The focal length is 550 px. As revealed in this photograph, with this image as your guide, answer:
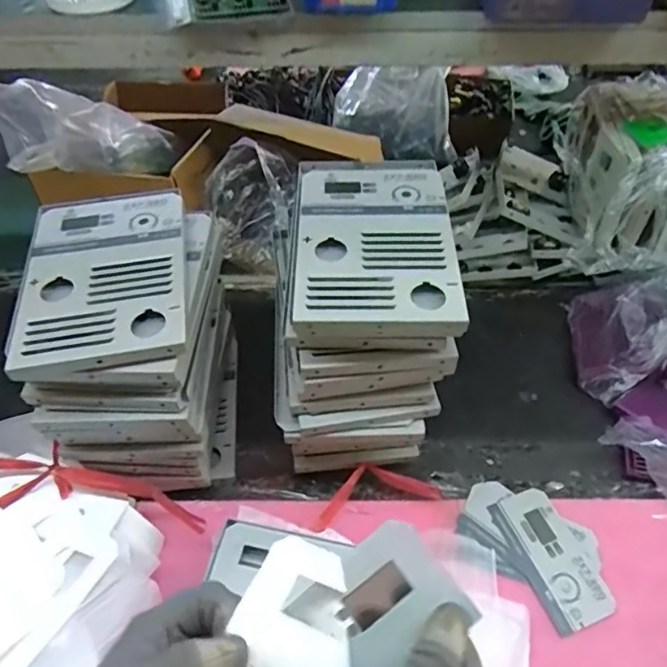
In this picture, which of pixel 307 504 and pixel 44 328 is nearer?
pixel 44 328

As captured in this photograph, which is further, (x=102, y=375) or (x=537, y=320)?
(x=537, y=320)

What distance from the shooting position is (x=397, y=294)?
483 mm

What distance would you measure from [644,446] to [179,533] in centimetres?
56.0

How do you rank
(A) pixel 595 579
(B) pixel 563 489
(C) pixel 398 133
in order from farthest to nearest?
(C) pixel 398 133 > (B) pixel 563 489 > (A) pixel 595 579

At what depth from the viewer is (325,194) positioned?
1.911ft

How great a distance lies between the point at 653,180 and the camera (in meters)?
0.699

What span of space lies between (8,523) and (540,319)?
29.87 inches

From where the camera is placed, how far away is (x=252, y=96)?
4.108ft

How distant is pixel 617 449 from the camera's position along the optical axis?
70.5 centimetres

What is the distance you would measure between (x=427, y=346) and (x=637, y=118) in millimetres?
533

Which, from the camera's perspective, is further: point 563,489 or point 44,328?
point 563,489

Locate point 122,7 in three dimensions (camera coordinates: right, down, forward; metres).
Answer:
(-0.253, -0.391, 0.661)

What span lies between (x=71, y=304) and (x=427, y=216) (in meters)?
0.356

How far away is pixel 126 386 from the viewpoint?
510mm

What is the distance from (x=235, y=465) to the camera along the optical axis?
69.1 cm

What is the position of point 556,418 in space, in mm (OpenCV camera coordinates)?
(300, 114, 741)

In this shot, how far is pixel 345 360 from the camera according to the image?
0.530 metres

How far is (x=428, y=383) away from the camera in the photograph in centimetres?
56.8

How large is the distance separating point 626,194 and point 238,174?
0.533 metres

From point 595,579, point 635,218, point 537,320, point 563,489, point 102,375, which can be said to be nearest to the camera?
point 102,375

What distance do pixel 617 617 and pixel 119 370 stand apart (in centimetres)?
55.8

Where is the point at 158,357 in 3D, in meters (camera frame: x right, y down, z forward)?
(-0.154, 0.021, 0.486)
